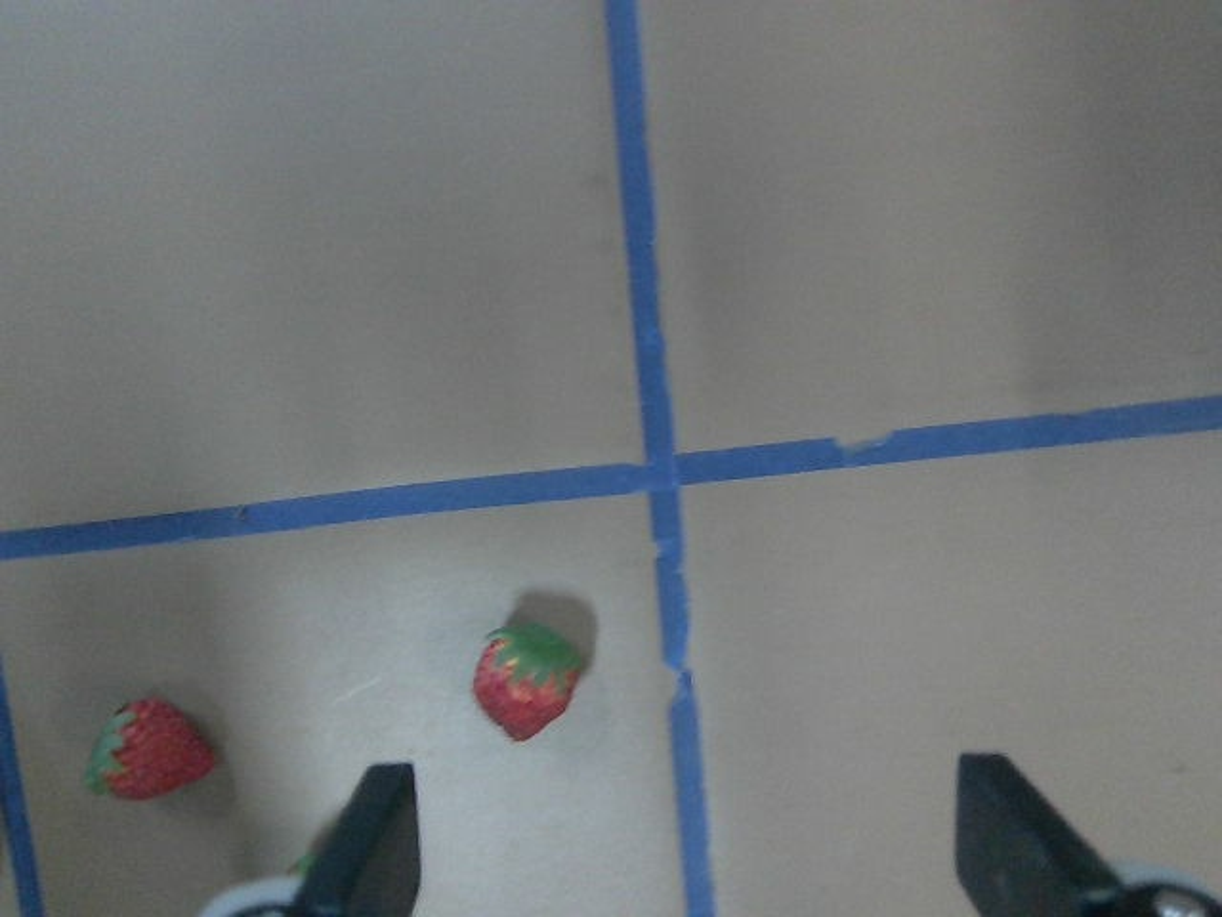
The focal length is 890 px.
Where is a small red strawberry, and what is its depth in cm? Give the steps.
Position in the image: (149, 753)
Opposite edges: (107, 723), (175, 790)
Size in pixels = √((175 - 107)² + (790 - 723)²) = 95 px
Actual size ≈ 3.0 cm
Distance = focal length × actual size / size in pixels = 890 × 3.0 / 95 = 28.1 cm
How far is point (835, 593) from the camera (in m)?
0.276
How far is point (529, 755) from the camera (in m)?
0.288
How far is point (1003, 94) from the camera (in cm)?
25.9
